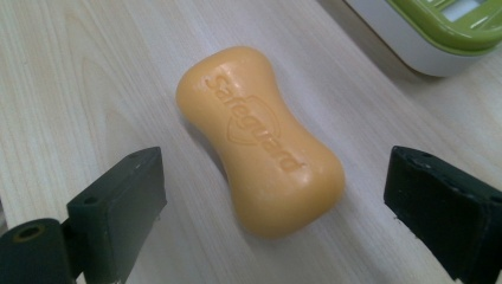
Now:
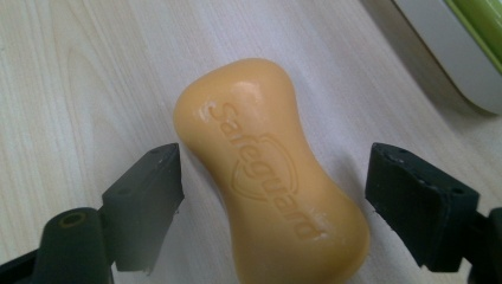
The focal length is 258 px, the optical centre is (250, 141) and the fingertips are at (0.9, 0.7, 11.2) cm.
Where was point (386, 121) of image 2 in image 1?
[351, 92]
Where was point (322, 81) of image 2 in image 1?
[296, 65]
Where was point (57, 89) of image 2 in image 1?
[73, 91]
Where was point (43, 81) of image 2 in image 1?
[61, 85]
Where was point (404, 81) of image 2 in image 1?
[362, 61]
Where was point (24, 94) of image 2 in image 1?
[44, 96]
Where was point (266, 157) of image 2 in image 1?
[253, 113]
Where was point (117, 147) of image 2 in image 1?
[128, 132]
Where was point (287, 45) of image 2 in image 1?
[265, 41]
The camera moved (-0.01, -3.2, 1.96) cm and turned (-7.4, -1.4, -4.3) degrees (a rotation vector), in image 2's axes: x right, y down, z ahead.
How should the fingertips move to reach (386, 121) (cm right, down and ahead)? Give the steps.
Match in image 1: (351, 92)
Lens distortion: small
Without the rotation = (351, 92) rotated by (7.4, 1.4, 4.3) degrees = (367, 64)
Parallax in y = 64 - 121 = -57 px
Pixels from centre = 64 - 141 = -77 px
Depth = (focal length * move down - pixels from centre * move ahead) / parallax = (258 * (-3.2) - (-77) * 1.96) / (-57) = (-825.6 - (-150.92)) / (-57) = -674.68 / (-57) = 11.8 cm
Right of the camera = (x - centre x) * depth / focal length = (386 - 250) * 11.8 / 258 = 6.2 cm
Down from the camera = (y - centre y) * depth / focal length = (121 - 141) * 11.8 / 258 = -0.9 cm
Offset = (right, down, depth) - fingertips = (6.2, -0.9, 11.8) - (0.9, 0.7, 11.2) = (5.3, -1.6, 0.6) cm
Between the fingers? no
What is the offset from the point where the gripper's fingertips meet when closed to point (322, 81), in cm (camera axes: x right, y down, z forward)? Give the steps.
Match in image 1: (296, 65)
Lens distortion: small
Without the rotation = (296, 65) rotated by (7.4, 1.4, 4.3) degrees = (312, 31)
Parallax in y = 31 - 81 = -50 px
Pixels from centre = 31 - 141 = -110 px
Depth = (focal length * move down - pixels from centre * move ahead) / parallax = (258 * (-3.2) - (-110) * 1.96) / (-50) = (-825.6 - (-215.6)) / (-50) = -610 / (-50) = 12.2 cm
Right of the camera = (x - centre x) * depth / focal length = (322 - 250) * 12.2 / 258 = 3.4 cm
Down from the camera = (y - centre y) * depth / focal length = (81 - 141) * 12.2 / 258 = -2.8 cm
Offset = (right, down, depth) - fingertips = (3.4, -2.8, 12.2) - (0.9, 0.7, 11.2) = (2.5, -3.5, 1.0) cm
Between the fingers? no
